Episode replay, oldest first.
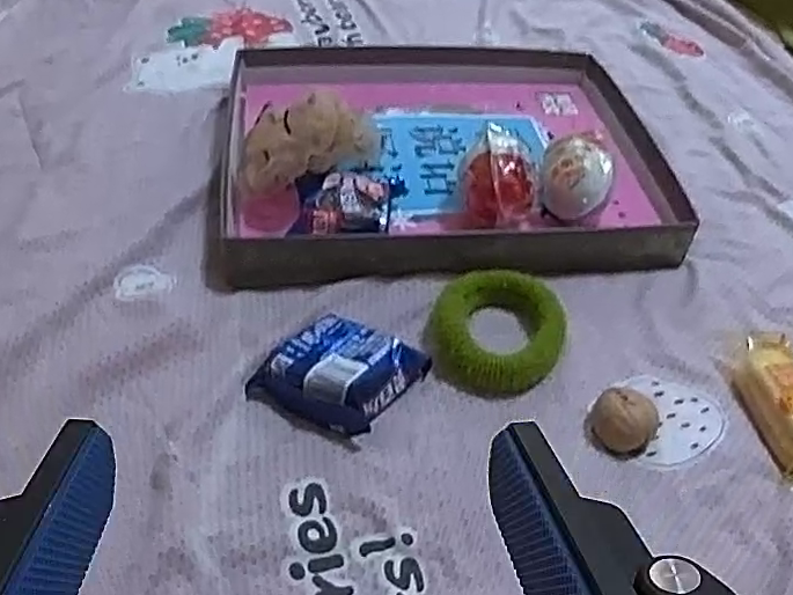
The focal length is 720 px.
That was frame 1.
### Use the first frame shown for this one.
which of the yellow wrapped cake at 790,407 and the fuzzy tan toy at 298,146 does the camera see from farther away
The fuzzy tan toy

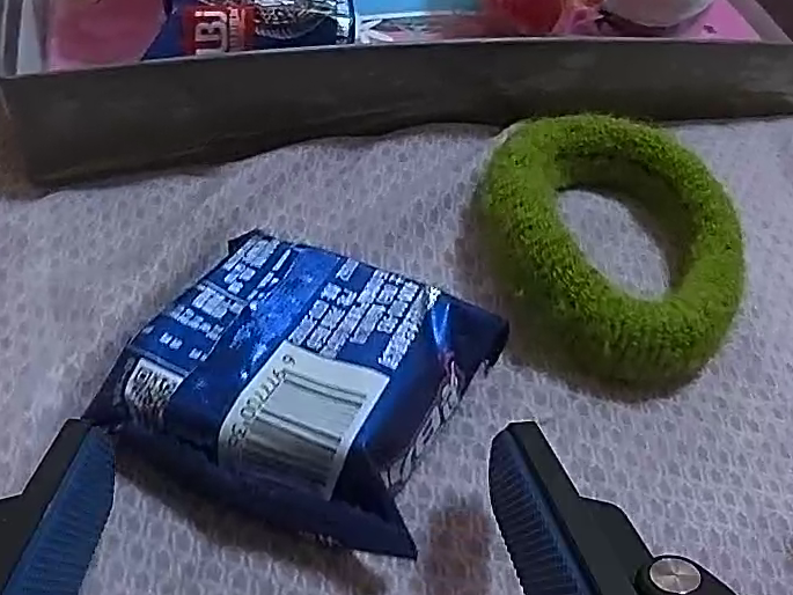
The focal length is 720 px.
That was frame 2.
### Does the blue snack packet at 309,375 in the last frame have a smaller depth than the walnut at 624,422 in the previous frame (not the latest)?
Yes

